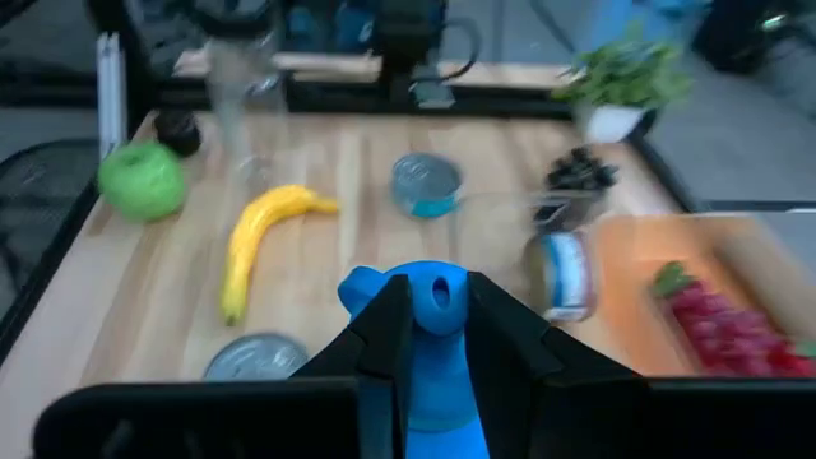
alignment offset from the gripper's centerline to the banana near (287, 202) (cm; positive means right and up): [-14.2, -8.0]
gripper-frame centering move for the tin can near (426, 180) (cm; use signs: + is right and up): [1.3, -6.8]
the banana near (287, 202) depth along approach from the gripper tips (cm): 34.2
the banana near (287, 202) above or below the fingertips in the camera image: above
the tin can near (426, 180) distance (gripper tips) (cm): 39.6
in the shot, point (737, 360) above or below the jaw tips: below
